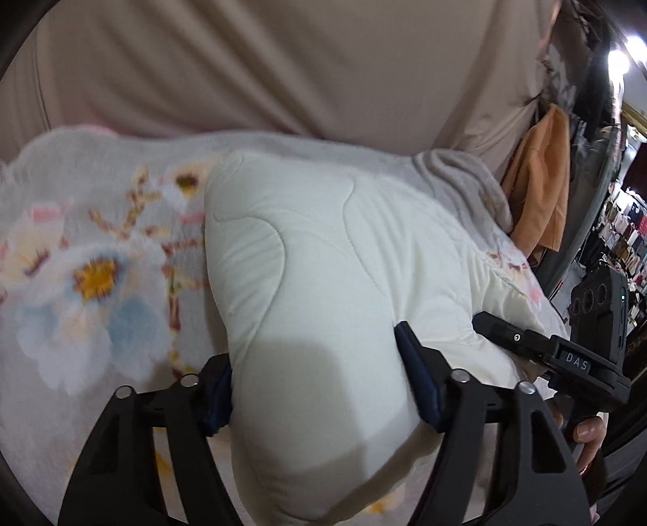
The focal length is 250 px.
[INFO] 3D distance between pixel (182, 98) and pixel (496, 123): 0.771 m
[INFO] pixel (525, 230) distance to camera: 0.549 m
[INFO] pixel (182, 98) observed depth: 0.330 m
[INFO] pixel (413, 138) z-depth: 0.570 m
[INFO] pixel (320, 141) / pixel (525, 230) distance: 0.624 m
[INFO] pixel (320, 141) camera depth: 0.506 m
